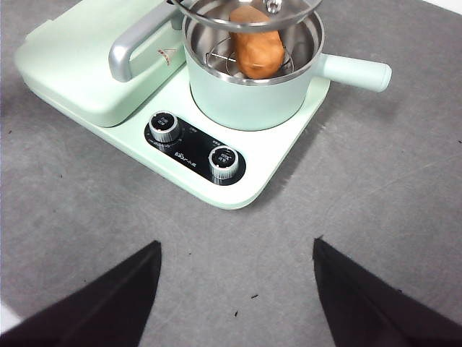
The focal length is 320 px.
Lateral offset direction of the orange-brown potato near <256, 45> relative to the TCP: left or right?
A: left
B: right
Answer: B
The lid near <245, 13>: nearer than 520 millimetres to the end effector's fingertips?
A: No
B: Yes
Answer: B
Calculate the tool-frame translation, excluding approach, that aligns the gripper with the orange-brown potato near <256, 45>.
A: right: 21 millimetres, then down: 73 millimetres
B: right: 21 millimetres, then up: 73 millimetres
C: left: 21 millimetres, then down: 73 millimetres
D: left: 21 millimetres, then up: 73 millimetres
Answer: B
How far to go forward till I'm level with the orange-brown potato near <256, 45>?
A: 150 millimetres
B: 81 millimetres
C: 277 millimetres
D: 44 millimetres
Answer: C
